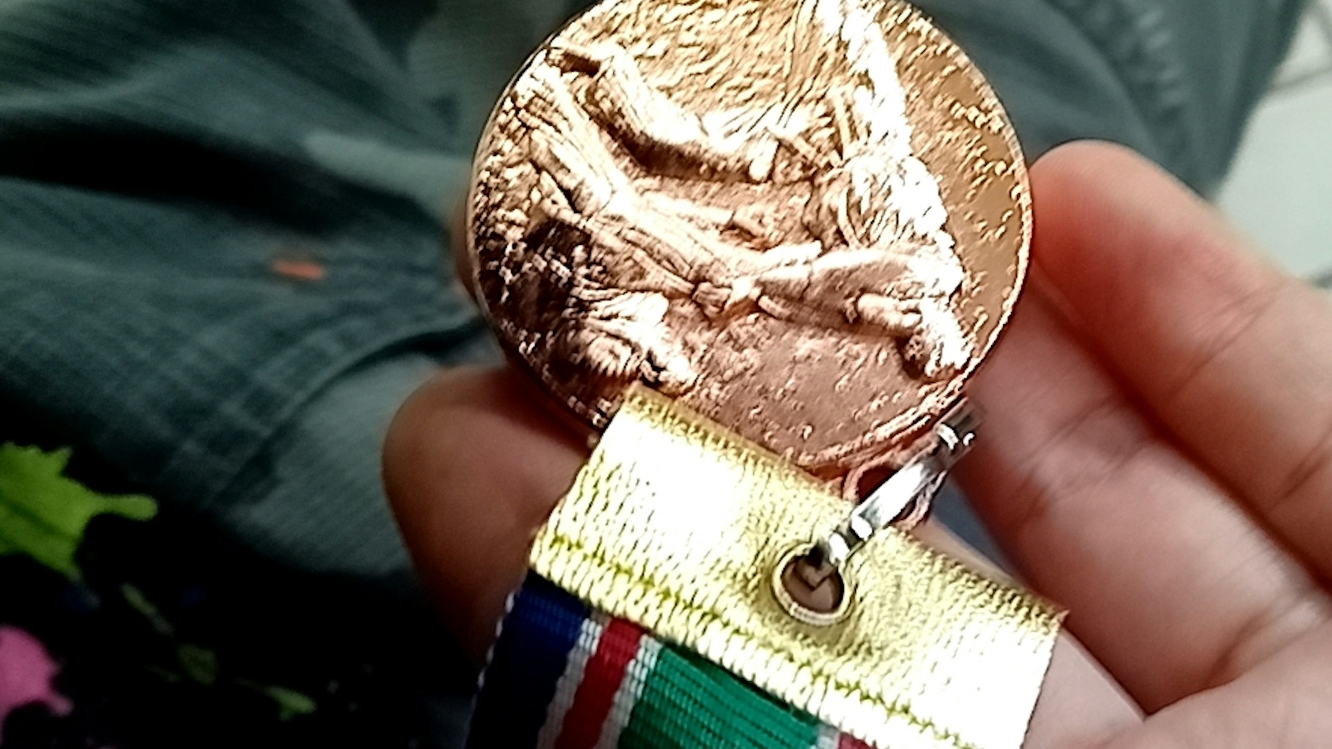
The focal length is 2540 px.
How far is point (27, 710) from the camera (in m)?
0.196
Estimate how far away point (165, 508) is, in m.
0.202
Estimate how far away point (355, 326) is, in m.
0.212
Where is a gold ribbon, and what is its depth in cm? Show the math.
Pixel: (722, 605)
Endpoints: (579, 474), (1027, 717)
Apparent size = sqrt((1027 - 579)^2 + (717 - 474)^2) = 510 px
Physical size ≈ 3.5 cm
Distance = focal length * physical size / apparent size = 2540 * 3.5 / 510 = 17.4 cm
